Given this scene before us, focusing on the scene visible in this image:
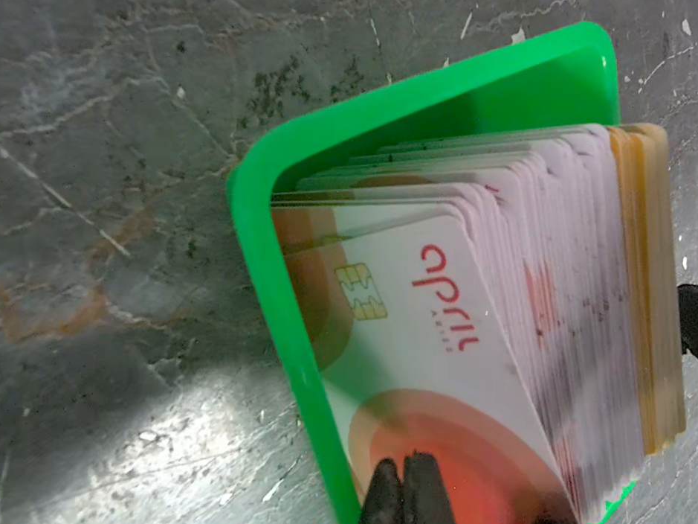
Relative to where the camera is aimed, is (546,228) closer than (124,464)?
Yes

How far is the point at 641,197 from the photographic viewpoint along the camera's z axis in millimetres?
104

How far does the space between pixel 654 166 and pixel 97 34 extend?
117mm

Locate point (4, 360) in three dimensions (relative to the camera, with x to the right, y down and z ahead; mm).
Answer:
(-61, 16, 100)

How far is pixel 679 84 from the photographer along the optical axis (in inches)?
7.89

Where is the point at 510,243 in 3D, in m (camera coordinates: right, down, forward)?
(0.029, -0.003, 0.086)

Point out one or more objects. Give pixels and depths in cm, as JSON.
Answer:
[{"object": "credit cards", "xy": [473, 310], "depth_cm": 8.3}, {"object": "small green tray", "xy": [412, 94], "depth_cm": 8.3}]

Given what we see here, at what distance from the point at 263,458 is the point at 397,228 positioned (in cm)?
7.5

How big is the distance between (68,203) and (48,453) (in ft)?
0.148

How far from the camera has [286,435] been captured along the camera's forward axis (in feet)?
0.438

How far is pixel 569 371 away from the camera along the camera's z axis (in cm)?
10.2

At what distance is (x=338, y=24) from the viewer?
0.116 metres

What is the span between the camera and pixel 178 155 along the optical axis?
0.348ft

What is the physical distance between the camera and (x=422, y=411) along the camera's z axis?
3.76 inches

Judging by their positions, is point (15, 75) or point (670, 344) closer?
point (15, 75)

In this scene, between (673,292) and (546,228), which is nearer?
(546,228)

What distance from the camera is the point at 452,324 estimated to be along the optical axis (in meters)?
0.085

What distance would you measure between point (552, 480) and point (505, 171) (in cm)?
5.3
